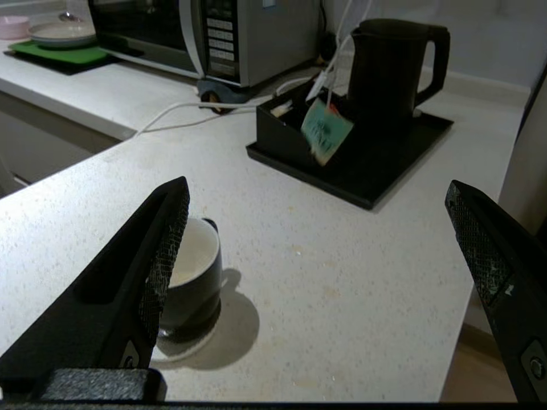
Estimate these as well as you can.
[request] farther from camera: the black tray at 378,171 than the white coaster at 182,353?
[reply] Yes.
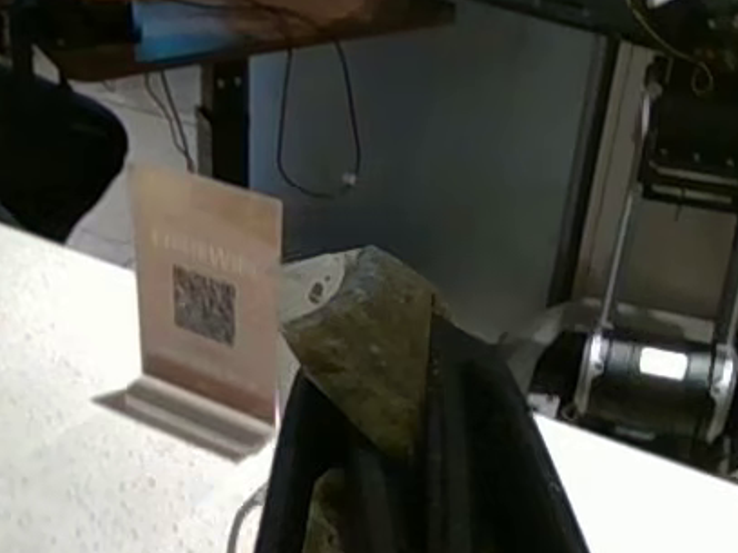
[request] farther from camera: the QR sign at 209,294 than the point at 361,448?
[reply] Yes.
